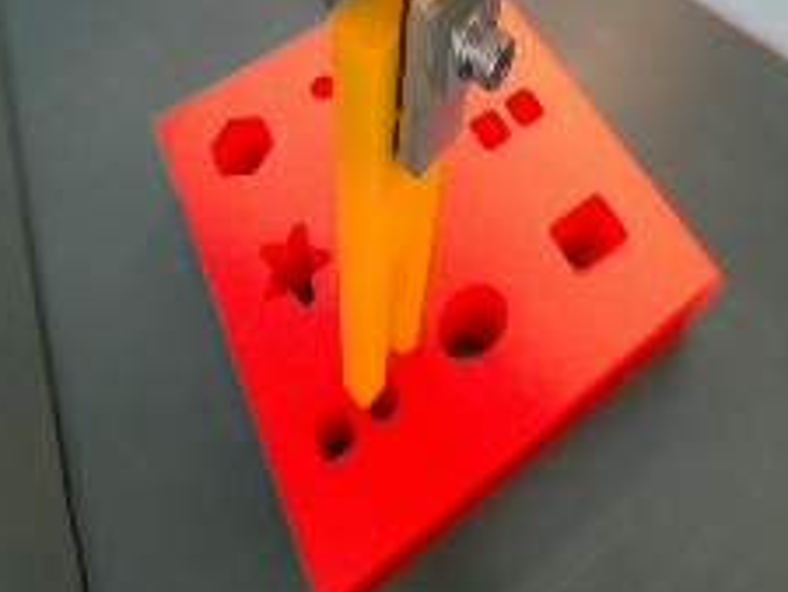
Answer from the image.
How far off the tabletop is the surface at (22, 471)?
~0.024m.

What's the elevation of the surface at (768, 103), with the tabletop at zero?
~0.000m.

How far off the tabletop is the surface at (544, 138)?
~0.049m.

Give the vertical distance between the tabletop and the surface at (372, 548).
~0.049m.

